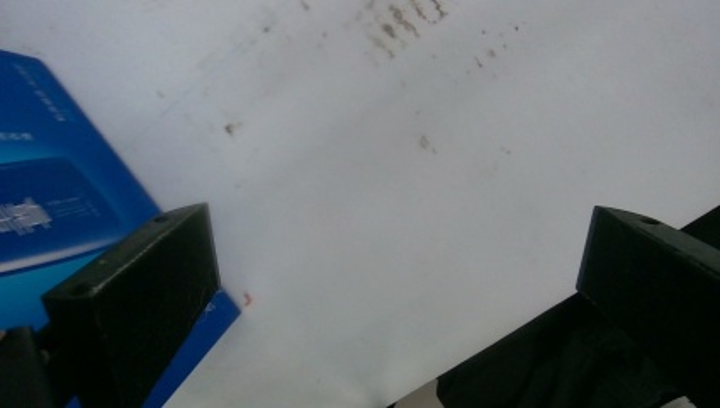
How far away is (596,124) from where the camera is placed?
0.840 feet

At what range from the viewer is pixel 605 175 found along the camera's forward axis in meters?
0.262

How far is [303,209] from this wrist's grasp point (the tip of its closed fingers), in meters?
0.178

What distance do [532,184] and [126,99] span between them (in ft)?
1.009

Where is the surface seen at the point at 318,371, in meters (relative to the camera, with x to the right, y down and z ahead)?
(-0.035, 0.140, 0.309)

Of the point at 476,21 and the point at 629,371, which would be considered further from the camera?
the point at 629,371

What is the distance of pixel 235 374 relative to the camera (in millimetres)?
314

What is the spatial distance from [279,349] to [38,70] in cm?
27.5

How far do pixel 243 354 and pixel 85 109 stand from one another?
0.752 feet

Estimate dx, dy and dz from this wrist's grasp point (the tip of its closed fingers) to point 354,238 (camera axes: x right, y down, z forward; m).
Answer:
(-0.014, 0.019, 0.171)

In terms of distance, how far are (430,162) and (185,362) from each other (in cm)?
21.2

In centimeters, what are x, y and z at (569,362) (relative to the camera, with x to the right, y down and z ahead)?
(22.1, 16.8, 38.7)

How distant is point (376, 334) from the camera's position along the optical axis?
29.9cm

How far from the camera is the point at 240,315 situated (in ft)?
0.996

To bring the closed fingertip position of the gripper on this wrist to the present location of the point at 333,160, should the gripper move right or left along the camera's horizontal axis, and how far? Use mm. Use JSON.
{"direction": "left", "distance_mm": 29}

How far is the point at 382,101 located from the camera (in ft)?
0.865

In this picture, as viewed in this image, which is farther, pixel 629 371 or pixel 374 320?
pixel 629 371

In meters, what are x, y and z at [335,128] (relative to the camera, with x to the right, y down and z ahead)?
(-0.018, -0.055, 0.270)

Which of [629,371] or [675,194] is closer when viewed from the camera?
[675,194]

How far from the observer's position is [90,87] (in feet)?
0.900

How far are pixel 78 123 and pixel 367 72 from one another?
21.2 centimetres

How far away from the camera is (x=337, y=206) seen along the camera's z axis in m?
0.281

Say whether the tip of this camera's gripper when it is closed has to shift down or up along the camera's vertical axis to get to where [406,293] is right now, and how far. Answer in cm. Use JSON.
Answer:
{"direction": "down", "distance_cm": 6.2}

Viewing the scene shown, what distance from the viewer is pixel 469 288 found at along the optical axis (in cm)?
28.6

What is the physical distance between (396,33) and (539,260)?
197 mm
